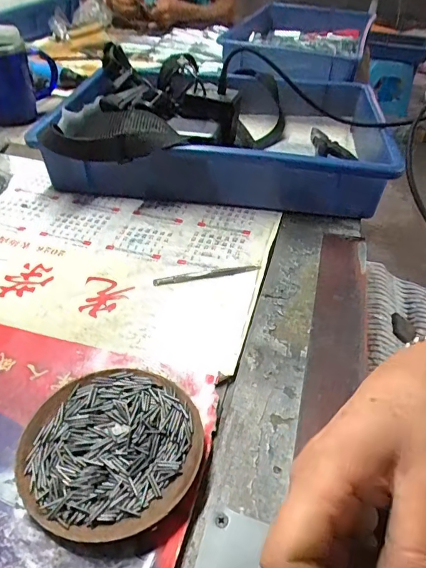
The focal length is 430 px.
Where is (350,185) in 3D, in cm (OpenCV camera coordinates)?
(15.1, -10.8, 46.9)

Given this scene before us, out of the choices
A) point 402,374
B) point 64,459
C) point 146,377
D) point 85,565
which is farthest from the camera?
point 146,377

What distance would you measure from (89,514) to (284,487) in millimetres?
124

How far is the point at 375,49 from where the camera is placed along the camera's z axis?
6.483 feet

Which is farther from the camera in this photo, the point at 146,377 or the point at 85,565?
the point at 146,377

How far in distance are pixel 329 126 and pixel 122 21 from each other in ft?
2.352

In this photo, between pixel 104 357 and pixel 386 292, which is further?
pixel 386 292

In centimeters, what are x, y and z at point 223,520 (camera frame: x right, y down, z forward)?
(0.6, 14.4, 26.0)

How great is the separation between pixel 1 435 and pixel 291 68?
2.563 ft

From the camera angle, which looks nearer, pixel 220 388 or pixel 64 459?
pixel 64 459

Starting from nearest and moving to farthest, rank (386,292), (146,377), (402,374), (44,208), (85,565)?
(402,374), (85,565), (146,377), (44,208), (386,292)

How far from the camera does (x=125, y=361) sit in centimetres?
35.2

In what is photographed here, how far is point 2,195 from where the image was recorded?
52.7 centimetres

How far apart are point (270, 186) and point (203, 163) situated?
0.081 m

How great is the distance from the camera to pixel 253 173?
1.599 ft

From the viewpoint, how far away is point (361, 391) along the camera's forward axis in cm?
21.4

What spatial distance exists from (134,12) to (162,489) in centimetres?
114.4

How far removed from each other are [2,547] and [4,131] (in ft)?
1.900

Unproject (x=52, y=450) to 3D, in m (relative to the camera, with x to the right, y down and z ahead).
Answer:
(-0.107, 0.112, 0.286)

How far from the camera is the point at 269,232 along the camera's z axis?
485 millimetres

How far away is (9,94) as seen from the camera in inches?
25.26

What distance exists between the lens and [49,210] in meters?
0.509

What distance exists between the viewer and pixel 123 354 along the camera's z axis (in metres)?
0.358
